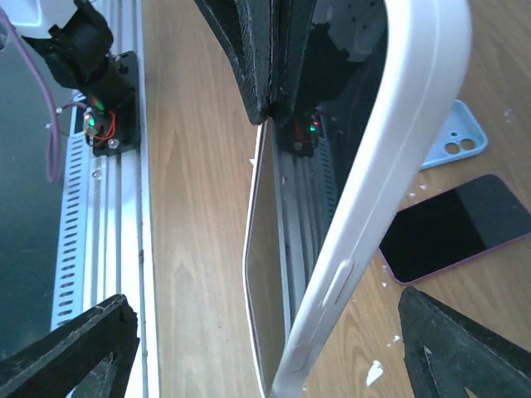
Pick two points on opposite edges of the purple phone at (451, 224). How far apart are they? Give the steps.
True size ≈ 7.0 cm
Opposite edges: (439, 195), (466, 259)
Size in the image = sqrt((466 - 439)^2 + (259 - 195)^2) = 69 px
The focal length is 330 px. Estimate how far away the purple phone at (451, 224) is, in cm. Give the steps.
Distance from the camera = focal length * true size / size in the image = 330 * 7.0 / 69 = 33.5 cm
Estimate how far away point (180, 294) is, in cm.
35.9
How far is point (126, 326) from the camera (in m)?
0.09
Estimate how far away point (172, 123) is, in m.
0.47
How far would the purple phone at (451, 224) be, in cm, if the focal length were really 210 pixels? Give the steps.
Distance from the camera = focal length * true size / size in the image = 210 * 7.0 / 69 = 21.3 cm
